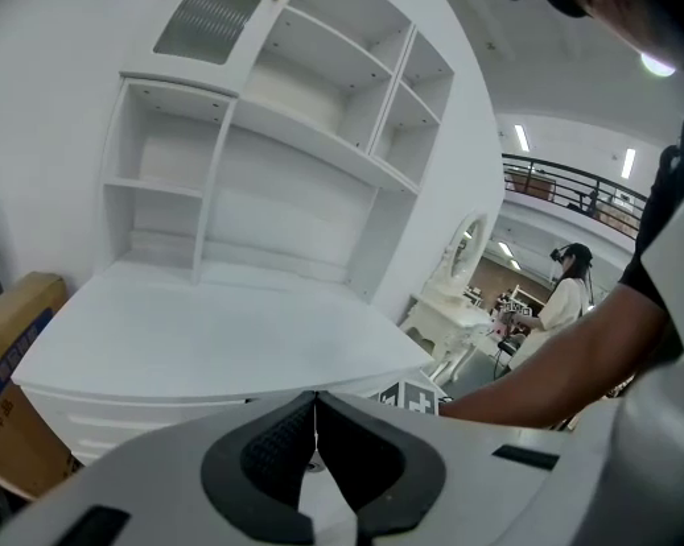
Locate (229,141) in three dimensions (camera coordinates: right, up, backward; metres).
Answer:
(-0.366, 0.461, -0.558)

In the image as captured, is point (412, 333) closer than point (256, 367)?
No

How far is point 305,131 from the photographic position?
51.0 cm

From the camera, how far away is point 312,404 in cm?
9.2

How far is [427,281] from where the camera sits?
155.4 cm

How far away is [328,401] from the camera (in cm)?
9.1

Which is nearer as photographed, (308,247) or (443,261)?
(308,247)

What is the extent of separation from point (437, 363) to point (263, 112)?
1.593 metres

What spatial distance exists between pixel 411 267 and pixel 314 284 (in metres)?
0.768

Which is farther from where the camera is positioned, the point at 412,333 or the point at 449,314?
the point at 412,333

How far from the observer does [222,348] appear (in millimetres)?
317

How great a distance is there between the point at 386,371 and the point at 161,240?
836 millimetres

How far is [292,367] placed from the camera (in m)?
0.356

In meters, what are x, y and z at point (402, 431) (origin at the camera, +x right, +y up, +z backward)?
(0.023, -0.054, -0.056)

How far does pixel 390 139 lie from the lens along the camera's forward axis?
874 millimetres

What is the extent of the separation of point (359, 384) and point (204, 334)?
374mm

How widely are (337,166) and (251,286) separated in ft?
1.934

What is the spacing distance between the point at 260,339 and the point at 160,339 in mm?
202

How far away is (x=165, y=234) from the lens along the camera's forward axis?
54.0cm

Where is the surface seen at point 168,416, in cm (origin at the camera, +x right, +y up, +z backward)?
(-25.9, -21.5, -18.7)

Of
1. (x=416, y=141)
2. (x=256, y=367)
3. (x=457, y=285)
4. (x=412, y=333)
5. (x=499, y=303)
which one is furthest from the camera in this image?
(x=499, y=303)

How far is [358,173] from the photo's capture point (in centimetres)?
79.0

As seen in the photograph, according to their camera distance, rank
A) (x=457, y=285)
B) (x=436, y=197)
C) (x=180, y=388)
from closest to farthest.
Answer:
(x=180, y=388)
(x=436, y=197)
(x=457, y=285)
